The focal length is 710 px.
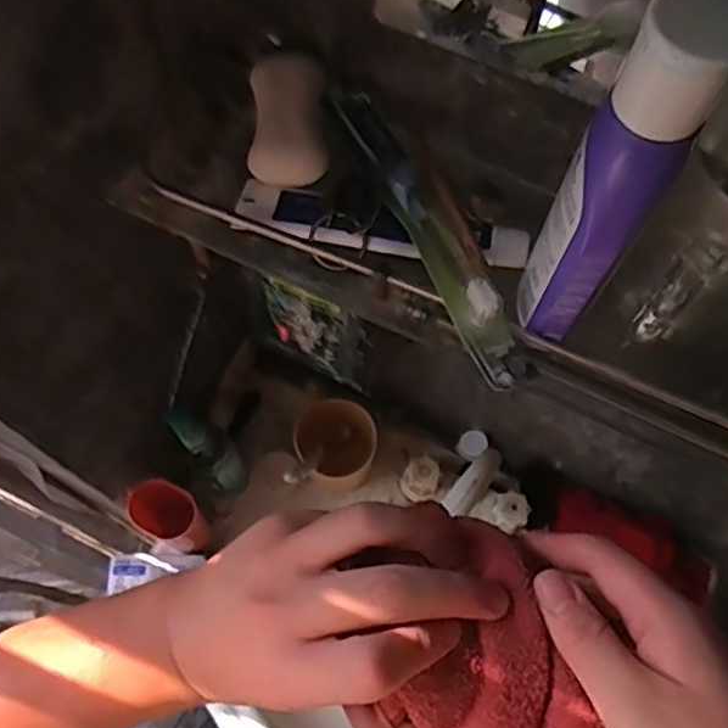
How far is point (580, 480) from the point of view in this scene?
0.781 metres

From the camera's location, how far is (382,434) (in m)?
0.886

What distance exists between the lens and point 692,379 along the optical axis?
0.516 m

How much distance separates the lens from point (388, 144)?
395 mm

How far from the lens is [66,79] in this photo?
1.352 ft

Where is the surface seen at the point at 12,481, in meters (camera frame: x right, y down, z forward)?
(-0.370, 0.124, 0.745)

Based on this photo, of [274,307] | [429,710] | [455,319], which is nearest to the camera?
[429,710]

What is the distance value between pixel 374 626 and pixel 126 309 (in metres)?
0.386

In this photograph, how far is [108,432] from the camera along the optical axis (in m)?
0.641

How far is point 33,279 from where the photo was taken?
1.501ft

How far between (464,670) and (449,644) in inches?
0.49

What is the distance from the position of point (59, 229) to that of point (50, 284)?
1.54 inches

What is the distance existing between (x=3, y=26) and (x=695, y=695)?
421 mm

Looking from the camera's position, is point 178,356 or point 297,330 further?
point 178,356

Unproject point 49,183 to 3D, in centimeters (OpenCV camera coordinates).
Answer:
(-19.1, -11.0, 43.2)

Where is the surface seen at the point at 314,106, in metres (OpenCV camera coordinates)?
(-0.028, -0.149, 0.412)

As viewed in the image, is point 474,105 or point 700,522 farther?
point 700,522

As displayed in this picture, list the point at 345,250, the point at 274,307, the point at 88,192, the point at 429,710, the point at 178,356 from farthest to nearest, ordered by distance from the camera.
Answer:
the point at 178,356, the point at 274,307, the point at 88,192, the point at 345,250, the point at 429,710

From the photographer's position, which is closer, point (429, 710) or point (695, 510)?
point (429, 710)

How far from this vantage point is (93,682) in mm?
328

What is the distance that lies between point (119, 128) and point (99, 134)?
0.022m

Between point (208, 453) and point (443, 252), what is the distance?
1.233ft

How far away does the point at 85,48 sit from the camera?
0.417m
